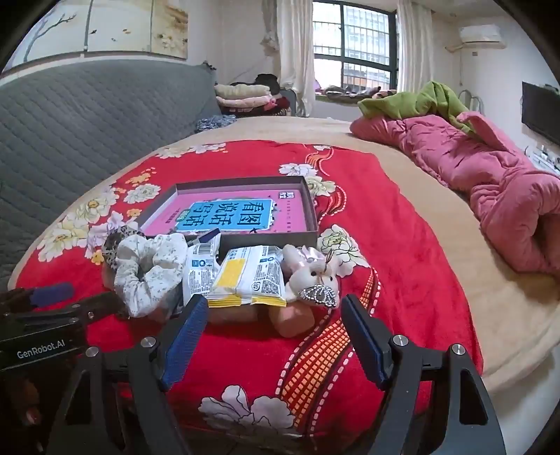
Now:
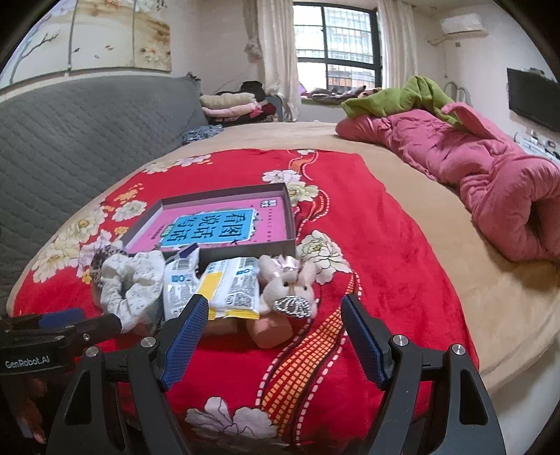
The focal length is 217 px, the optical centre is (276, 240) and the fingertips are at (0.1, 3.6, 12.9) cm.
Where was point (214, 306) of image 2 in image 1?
[240, 292]
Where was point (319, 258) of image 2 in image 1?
[339, 251]
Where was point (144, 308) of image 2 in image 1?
[166, 291]
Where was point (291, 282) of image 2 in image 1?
[319, 272]
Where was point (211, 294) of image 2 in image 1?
[235, 280]
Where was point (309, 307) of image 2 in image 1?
[335, 297]
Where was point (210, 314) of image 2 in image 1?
[235, 300]
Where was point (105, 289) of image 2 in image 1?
[120, 270]
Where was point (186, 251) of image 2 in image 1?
[207, 236]
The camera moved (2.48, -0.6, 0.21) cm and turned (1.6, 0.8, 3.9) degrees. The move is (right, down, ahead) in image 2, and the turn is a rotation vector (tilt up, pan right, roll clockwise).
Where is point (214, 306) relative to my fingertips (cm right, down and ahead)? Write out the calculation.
In image 1: (240, 292)
Lens distortion: too large to triangulate
Depth: about 18.4 cm
Right of the camera: about -5.6 cm
Down from the camera: about 6.0 cm
From the fingertips = (right, down, depth) - fingertips = (-5.6, 6.0, 18.4) - (0.1, 3.6, 12.9) = (-5.7, 2.4, 5.5) cm
Is that point where the fingertips would close? no
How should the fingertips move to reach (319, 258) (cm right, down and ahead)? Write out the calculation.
In image 1: (339, 251)
Lens distortion: too large to triangulate
Depth: about 26.9 cm
Right of the camera = (x - centre x) * depth / focal length = (319 - 276) * 26.9 / 217 = 5.3 cm
Down from the camera = (y - centre y) * depth / focal length = (258 - 240) * 26.9 / 217 = 2.2 cm
From the fingertips = (right, down, depth) - fingertips = (5.3, 2.2, 26.9) - (0.1, 3.6, 12.9) = (5.2, -1.4, 14.0) cm
Is that point where the fingertips would close? no
